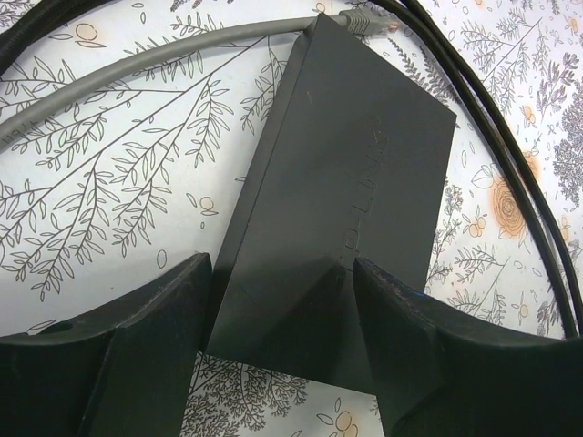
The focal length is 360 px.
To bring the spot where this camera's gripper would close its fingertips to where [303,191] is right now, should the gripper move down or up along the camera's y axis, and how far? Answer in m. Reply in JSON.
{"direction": "up", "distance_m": 0.031}

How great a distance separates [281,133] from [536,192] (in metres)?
0.234

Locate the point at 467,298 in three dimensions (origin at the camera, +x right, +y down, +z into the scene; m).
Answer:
(0.119, 0.050, 0.230)

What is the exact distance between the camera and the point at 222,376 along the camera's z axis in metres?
0.152

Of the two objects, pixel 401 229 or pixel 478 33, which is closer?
pixel 401 229

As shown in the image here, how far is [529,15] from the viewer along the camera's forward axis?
0.309m

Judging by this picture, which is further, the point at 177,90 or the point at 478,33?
the point at 478,33

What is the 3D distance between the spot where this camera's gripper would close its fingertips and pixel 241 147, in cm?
5.9

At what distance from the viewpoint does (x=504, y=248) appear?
254mm

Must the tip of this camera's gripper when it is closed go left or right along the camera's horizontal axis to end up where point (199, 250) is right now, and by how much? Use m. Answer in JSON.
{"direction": "left", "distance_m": 0.035}

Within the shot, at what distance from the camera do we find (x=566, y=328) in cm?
27.9

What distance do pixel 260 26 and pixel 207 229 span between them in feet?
0.328

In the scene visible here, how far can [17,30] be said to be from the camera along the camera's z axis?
0.122m

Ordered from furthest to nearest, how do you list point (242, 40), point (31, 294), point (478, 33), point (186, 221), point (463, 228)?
point (478, 33), point (463, 228), point (242, 40), point (186, 221), point (31, 294)

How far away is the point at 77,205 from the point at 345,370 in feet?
0.410

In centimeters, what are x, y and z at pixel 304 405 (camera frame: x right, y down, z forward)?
(1.0, 8.7, 16.8)

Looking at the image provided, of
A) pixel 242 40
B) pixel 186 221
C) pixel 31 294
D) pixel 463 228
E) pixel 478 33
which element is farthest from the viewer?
pixel 478 33

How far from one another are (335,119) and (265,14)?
0.072 meters

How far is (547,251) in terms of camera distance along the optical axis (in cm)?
27.2

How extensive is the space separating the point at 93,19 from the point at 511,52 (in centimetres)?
30.6

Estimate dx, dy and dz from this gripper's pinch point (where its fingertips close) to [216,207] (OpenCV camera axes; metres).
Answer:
(-0.029, -0.024, 0.009)

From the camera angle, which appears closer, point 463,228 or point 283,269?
point 283,269

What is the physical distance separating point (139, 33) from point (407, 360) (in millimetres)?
160

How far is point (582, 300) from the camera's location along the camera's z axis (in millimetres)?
283

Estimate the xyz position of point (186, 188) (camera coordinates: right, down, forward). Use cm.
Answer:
(-4.2, -1.4, 15.3)

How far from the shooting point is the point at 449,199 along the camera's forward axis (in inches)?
9.13

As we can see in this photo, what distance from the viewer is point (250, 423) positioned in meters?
0.155
